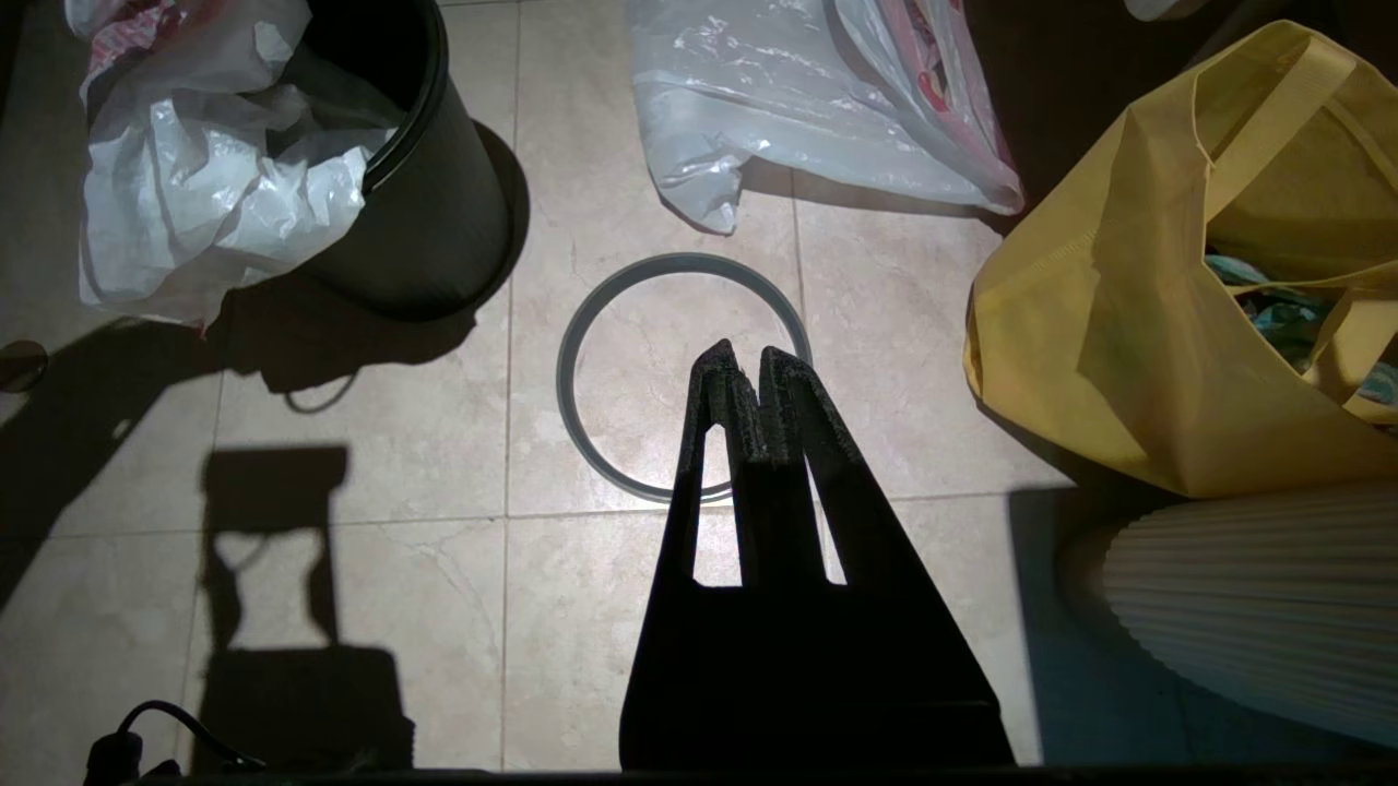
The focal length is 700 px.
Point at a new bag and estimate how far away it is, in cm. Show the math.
Pixel: (765, 99)
Edges: (638, 120), (989, 96)
Size in the image = √((989 − 638)² + (120 − 96)²) = 352 px
Physical size ≈ 34.4 cm
Distance = focal length × physical size / size in the image = 700 × 34.4 / 352 = 68.4 cm
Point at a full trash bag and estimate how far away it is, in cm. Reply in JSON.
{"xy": [208, 186], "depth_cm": 42.0}
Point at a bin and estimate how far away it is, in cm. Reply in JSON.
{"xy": [436, 218], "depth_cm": 56.7}
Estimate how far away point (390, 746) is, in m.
0.623
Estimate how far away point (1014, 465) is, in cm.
66.0
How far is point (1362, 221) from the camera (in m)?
0.403
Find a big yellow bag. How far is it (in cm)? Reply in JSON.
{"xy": [1147, 307], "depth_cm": 48.5}
